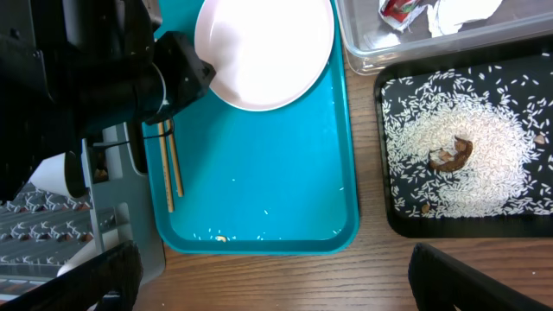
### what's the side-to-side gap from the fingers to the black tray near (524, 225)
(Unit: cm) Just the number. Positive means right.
26.4

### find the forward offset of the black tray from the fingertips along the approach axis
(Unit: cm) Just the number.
16.6

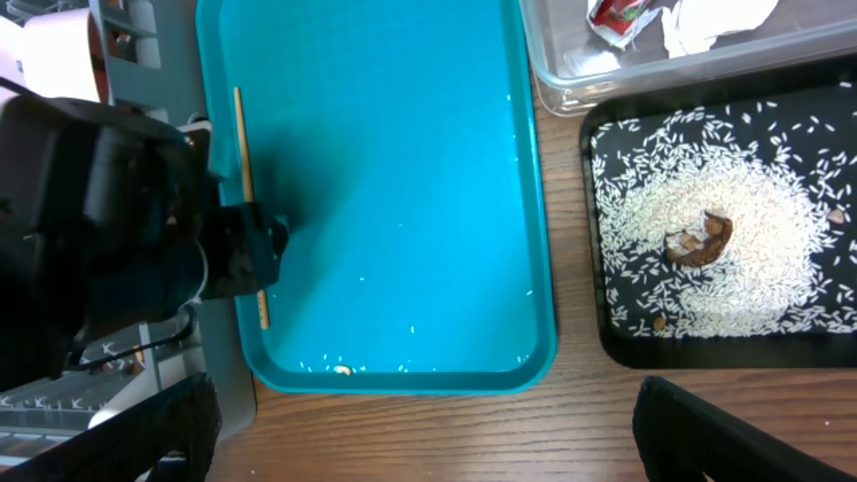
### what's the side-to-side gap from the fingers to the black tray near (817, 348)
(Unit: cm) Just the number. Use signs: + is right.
26.6

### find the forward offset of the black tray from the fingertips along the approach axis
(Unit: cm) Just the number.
16.6

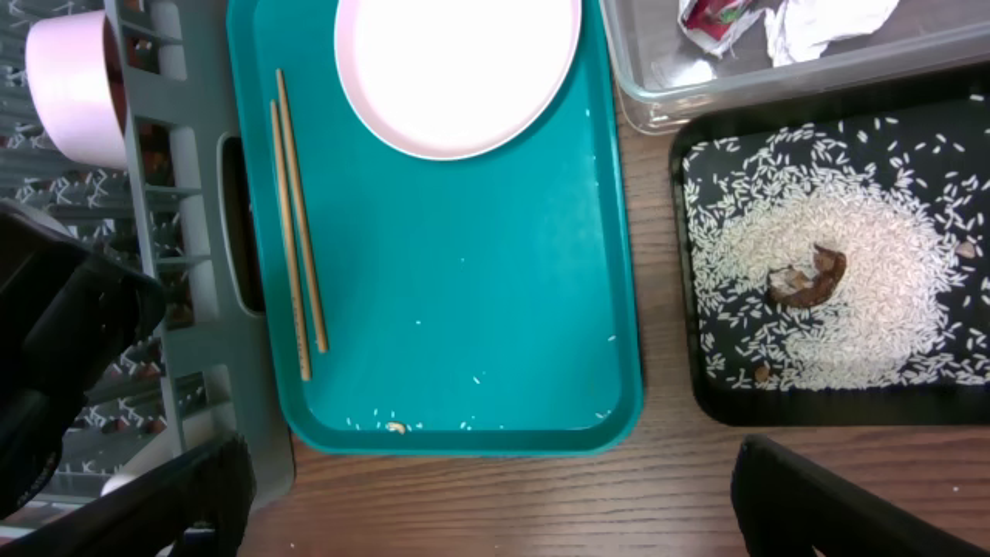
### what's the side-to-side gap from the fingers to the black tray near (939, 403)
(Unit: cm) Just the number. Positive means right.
26.4

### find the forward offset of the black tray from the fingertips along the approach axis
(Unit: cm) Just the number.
16.6

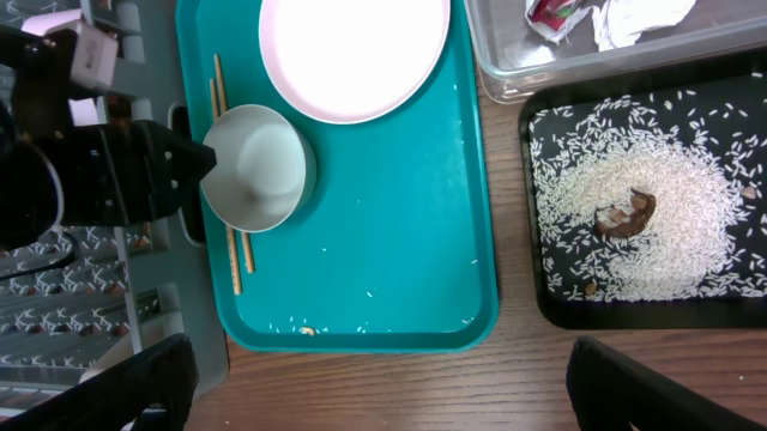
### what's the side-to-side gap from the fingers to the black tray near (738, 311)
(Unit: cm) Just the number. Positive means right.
27.0

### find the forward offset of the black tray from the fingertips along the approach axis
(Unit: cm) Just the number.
16.4

